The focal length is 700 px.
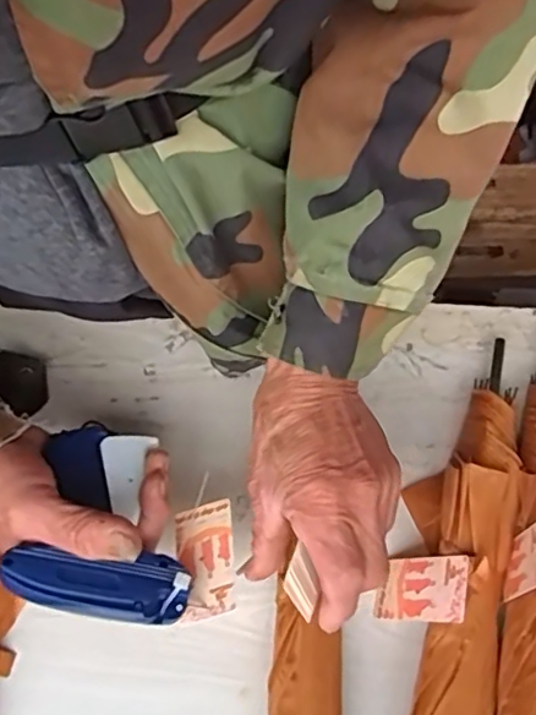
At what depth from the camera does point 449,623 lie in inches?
15.94

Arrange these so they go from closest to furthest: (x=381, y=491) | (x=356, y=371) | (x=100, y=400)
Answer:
1. (x=381, y=491)
2. (x=356, y=371)
3. (x=100, y=400)

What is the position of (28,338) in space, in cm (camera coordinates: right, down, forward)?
(-18.8, -1.3, 57.8)

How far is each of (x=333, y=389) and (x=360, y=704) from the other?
0.20m

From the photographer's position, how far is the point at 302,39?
29.4cm

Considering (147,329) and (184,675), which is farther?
(147,329)

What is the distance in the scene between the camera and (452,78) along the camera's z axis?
1.218ft

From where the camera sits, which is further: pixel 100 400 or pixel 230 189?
pixel 100 400

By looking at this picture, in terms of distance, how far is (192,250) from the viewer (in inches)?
16.12

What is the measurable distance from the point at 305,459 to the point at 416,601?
0.13 m

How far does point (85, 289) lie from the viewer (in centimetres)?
41.8

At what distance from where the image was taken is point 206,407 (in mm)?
540

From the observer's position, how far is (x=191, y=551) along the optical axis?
435mm

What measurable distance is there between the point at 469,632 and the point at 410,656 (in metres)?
0.05

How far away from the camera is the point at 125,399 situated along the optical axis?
1.796 ft

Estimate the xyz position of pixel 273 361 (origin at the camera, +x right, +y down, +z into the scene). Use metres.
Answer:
(0.004, 0.003, 0.413)

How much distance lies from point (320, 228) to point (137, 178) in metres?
0.10

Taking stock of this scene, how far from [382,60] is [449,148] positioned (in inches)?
2.26

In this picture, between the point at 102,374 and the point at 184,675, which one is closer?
the point at 184,675

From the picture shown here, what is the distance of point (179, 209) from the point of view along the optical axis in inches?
15.68

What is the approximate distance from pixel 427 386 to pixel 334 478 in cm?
18.6

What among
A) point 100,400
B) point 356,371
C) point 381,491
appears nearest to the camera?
point 381,491

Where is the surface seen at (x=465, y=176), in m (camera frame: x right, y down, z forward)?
(0.110, -0.099, 0.392)
